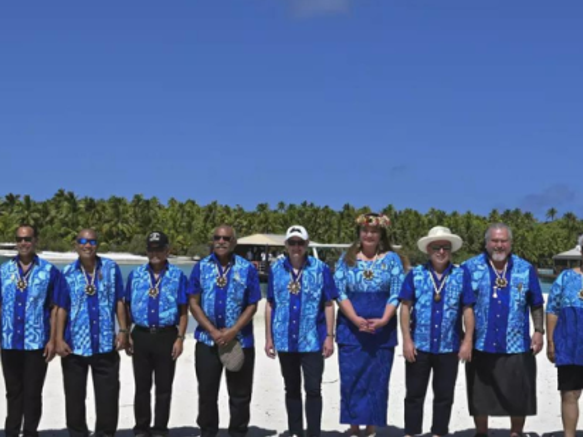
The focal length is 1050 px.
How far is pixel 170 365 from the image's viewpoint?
284 inches

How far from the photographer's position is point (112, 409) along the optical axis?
23.5ft

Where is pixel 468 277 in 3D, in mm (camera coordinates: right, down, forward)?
(1158, 387, 7040)

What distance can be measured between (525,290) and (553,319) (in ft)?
1.07

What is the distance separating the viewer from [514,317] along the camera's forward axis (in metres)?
6.97

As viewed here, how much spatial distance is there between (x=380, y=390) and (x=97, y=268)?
2.08m

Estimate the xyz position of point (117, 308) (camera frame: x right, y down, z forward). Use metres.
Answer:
(-1.20, 0.62, 7.18)

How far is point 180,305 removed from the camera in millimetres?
7207

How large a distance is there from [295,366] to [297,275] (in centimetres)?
61

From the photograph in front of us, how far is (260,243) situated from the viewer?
121 ft

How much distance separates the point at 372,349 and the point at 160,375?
146 centimetres

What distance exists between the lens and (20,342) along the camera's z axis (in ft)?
22.5

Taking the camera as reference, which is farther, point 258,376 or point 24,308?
point 258,376

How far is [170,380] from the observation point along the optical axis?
731cm

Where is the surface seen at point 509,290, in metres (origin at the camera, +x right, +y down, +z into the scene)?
(1.41, 0.47, 7.00)

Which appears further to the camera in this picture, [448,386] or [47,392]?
[47,392]

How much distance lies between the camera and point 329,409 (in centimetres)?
931

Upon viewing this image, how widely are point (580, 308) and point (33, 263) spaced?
11.9ft

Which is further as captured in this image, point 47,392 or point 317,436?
point 47,392

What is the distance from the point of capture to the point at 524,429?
26.3ft

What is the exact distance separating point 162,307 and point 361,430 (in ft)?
5.44
